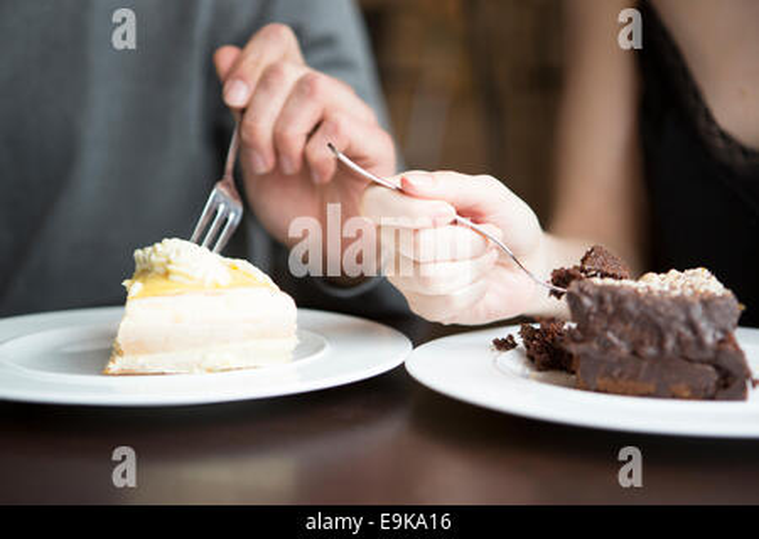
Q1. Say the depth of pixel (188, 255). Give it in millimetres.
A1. 706

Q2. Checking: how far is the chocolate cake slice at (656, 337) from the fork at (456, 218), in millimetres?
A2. 129

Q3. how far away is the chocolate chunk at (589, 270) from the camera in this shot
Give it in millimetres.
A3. 694

